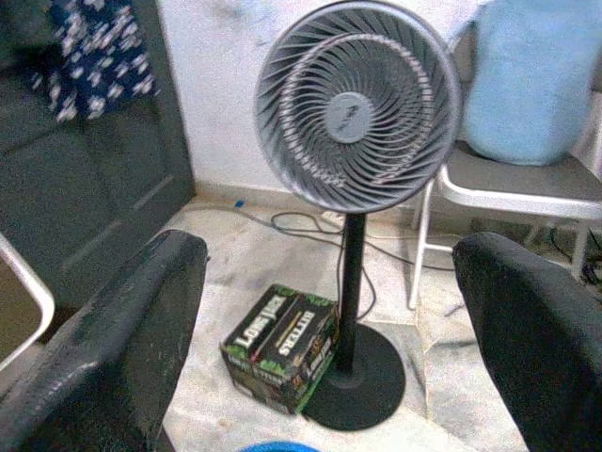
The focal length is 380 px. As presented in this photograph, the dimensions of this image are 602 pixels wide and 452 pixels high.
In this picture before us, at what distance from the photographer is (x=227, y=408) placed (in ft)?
2.901

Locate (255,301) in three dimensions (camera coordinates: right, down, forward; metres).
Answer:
(-0.136, 0.233, 1.137)

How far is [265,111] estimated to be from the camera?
51.0 centimetres

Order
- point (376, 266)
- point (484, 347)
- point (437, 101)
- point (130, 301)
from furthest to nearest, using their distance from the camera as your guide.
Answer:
point (376, 266) → point (437, 101) → point (484, 347) → point (130, 301)

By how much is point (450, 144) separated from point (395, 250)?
881 millimetres

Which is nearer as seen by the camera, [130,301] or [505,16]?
[130,301]

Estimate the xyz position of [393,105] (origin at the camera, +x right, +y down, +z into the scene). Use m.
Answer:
(0.113, -0.144, 0.467)

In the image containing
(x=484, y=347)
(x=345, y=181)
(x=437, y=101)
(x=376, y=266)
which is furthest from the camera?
(x=376, y=266)

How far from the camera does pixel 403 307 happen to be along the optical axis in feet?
3.623

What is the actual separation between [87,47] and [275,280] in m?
0.796

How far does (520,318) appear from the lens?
7.3 cm

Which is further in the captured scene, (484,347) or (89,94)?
(89,94)

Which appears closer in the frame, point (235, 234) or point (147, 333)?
point (147, 333)

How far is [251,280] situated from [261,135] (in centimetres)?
75.8

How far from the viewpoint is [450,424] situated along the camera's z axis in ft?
2.755

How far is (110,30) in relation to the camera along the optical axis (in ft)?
3.332

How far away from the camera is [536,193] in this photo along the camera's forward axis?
87.2cm

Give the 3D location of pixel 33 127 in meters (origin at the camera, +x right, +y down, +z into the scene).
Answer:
(-0.646, -0.231, 0.917)

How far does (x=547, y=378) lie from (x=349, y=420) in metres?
0.877

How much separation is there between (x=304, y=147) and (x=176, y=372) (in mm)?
463

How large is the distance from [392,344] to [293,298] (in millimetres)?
299

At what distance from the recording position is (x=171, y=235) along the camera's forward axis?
0.300 ft

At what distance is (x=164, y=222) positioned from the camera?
142.9cm
